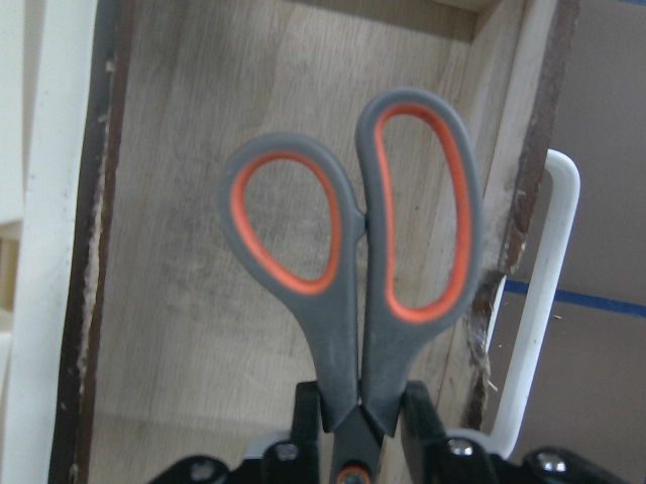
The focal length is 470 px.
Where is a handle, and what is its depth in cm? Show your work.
Location: (400, 328)
Endpoints: (370, 261), (480, 258)
Span in the image = √((480 - 370)² + (261 - 258)²) = 110 px
Physical span ≈ 3.6 cm
Distance from the camera = focal length · physical span / span in the image = 470 · 3.6 / 110 = 15.4 cm
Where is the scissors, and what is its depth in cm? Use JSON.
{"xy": [359, 403], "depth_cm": 14.7}
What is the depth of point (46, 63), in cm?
14.5
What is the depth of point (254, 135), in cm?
25.1
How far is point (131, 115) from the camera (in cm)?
24.4
